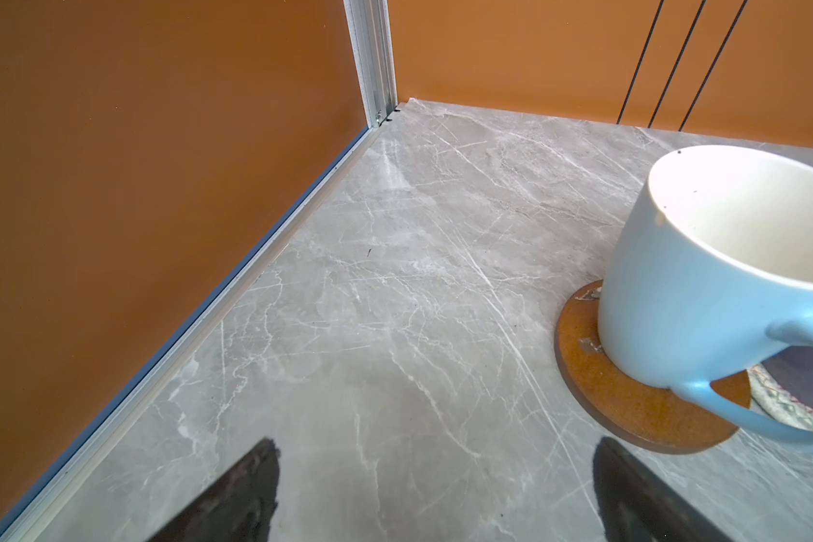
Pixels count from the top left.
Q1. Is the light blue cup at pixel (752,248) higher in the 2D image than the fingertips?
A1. Yes.

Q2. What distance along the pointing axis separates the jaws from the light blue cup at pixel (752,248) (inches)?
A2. 3.4 in.

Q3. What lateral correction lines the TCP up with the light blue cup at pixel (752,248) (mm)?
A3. Right: 159 mm.

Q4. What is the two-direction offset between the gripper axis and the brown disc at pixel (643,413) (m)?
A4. Right: 0.118 m and down: 0.061 m.

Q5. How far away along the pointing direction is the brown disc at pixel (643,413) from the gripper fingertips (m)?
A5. 0.067 m.

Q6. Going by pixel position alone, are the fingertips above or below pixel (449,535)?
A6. Above.

